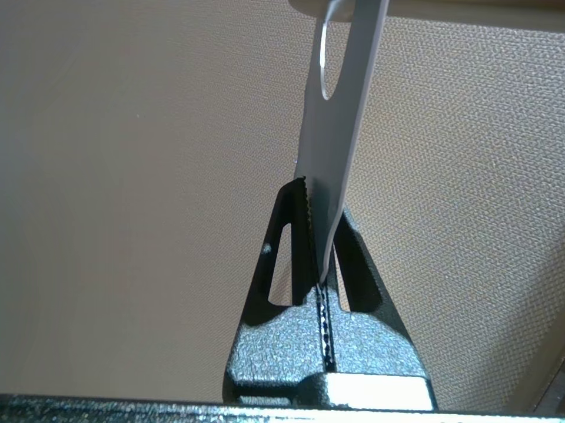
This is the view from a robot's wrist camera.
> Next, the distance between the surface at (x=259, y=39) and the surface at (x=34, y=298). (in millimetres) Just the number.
439
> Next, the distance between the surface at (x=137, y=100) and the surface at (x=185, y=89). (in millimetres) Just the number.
54
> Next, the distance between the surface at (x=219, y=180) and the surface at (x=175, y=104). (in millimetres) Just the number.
59
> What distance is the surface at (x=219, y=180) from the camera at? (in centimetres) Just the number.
20.8
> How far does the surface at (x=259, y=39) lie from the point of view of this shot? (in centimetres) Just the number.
18.0
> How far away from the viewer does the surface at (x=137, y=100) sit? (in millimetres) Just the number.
253
